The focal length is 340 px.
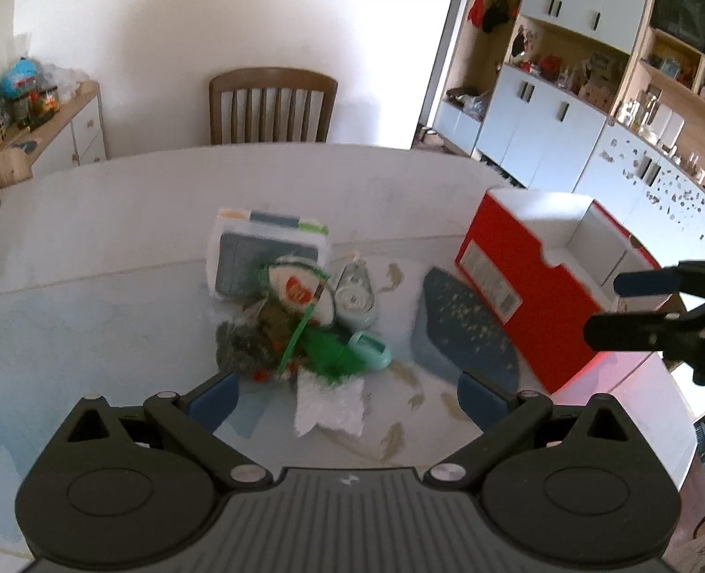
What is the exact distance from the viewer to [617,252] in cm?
42.2

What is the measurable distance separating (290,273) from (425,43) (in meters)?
1.341

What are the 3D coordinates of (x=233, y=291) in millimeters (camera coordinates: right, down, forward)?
(-111, 4, 305)

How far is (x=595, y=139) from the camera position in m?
1.569

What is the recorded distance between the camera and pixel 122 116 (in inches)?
34.89

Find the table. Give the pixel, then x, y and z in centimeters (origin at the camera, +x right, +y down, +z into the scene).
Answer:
(125, 225), at (-29.1, -7.9, 36.2)

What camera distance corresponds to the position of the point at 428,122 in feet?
9.836

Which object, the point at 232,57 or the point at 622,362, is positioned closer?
the point at 622,362

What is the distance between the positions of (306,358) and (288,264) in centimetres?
7.5

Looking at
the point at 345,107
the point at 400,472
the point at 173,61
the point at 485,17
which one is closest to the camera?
the point at 400,472

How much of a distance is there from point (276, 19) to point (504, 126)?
2007 millimetres

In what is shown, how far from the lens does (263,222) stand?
29.9cm

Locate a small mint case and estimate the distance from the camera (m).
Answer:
[375, 352], 0.278 m

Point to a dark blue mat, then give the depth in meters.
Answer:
(466, 330), 0.344 meters

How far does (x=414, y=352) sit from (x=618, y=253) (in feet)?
1.312

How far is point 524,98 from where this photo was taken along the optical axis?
6.537ft

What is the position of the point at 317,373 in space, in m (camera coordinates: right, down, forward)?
(-0.026, 0.065, 0.249)

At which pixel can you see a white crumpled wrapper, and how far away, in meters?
[330,407], 0.240 meters

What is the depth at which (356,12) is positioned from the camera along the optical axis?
0.937 metres

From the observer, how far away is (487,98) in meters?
2.363

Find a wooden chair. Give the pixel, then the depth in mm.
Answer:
(273,107), 1105 mm

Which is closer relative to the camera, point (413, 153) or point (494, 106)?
point (413, 153)

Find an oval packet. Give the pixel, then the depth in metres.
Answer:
(302,291), 0.257 metres
